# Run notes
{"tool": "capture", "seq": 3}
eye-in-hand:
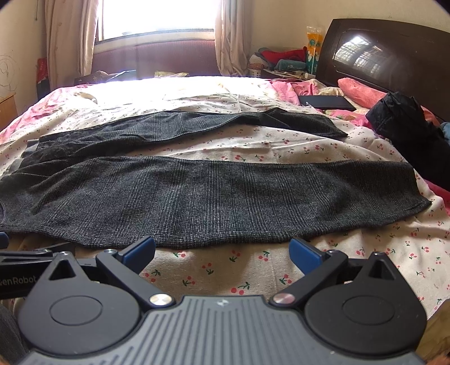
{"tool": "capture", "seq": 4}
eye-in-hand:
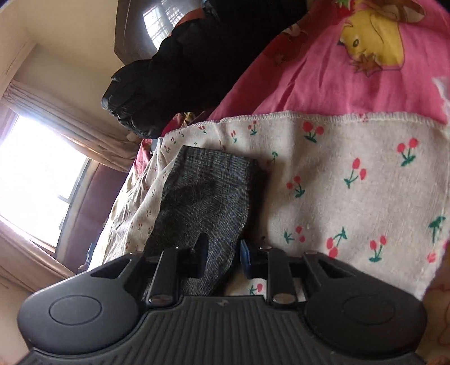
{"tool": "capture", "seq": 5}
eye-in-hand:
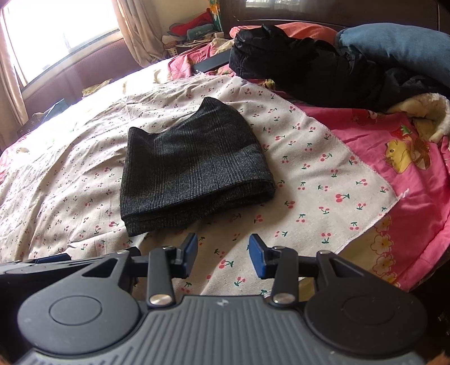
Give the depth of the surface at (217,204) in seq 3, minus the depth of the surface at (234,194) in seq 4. 11.3 cm
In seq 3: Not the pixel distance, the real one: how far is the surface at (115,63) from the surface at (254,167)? 219.2 cm
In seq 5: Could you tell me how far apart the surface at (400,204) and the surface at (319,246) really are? 11.5 cm
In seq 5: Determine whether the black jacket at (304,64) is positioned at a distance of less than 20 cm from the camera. no
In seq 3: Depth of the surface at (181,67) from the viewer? 183.3 cm
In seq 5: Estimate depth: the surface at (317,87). 32.1 cm
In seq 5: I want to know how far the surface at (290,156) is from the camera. 29.2 cm
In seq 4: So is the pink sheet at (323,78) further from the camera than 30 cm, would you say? no
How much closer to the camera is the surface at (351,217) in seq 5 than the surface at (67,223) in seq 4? 173.0 cm
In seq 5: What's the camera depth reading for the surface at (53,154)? 52.4 cm
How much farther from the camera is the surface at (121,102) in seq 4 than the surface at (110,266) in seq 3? 18.0 cm
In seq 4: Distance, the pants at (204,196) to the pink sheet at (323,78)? 13.5 cm
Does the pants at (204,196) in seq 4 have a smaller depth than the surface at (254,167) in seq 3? yes
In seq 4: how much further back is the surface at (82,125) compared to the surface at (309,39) 160.4 cm
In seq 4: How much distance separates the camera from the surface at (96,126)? 186.9 cm
